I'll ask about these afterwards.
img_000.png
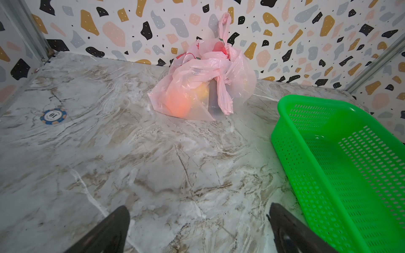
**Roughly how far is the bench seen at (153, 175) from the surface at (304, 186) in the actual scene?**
10.9 inches

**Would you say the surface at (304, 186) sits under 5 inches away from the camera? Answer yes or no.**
no

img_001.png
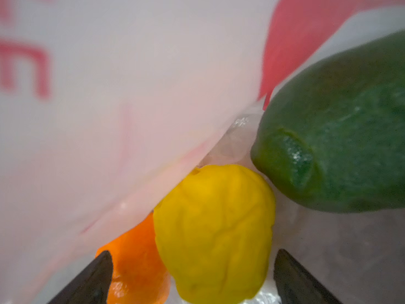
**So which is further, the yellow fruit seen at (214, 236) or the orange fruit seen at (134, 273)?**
the orange fruit

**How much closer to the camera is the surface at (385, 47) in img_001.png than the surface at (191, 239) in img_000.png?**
6.0 inches

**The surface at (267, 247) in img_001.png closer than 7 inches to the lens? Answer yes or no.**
yes

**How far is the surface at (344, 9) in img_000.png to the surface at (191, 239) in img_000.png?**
28.4 inches

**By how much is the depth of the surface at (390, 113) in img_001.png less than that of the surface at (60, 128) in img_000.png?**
8.6 inches

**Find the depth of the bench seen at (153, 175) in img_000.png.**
10.3 inches

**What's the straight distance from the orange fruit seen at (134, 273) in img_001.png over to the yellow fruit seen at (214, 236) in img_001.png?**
2.3 inches

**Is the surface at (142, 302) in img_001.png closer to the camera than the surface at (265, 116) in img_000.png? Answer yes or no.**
yes

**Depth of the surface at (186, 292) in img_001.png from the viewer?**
3.4 inches

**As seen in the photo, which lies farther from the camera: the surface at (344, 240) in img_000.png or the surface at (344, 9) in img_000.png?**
the surface at (344, 9) in img_000.png

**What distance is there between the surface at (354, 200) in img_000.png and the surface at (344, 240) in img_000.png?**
7.7 inches

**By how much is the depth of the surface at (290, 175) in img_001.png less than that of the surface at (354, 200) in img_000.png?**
9.5 inches

